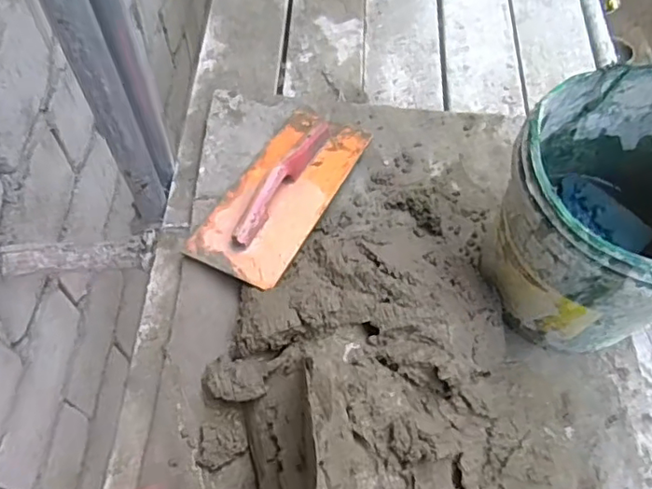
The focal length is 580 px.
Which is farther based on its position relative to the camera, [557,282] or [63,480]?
[63,480]

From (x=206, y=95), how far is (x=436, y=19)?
20.03 inches

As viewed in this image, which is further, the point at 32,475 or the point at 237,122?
the point at 32,475

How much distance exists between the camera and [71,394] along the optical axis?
135.9 centimetres

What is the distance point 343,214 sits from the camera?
0.946 meters

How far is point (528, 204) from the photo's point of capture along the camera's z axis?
653mm

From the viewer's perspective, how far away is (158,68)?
6.141ft

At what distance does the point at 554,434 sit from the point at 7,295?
0.921 meters

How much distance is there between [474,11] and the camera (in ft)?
4.027

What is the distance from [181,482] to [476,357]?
1.345 ft

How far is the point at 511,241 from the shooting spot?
0.754 metres

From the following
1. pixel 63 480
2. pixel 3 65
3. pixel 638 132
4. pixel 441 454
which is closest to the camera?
pixel 441 454

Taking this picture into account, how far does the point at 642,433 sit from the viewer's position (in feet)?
2.634

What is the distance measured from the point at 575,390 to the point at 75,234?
3.495ft

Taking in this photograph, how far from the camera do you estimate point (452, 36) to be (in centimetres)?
118.7

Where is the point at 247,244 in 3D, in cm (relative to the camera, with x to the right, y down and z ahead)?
(-11.5, 0.1, 86.0)

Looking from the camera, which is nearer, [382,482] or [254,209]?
[382,482]

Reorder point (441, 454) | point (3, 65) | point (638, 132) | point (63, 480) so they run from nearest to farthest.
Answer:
1. point (441, 454)
2. point (638, 132)
3. point (3, 65)
4. point (63, 480)

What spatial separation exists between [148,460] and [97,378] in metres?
0.828

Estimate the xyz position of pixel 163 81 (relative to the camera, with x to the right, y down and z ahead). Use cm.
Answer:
(-54.6, -54.7, 196.4)

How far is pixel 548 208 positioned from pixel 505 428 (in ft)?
1.045

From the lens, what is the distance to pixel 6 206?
1.015m

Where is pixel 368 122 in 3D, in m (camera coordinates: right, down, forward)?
(0.077, -0.218, 1.046)
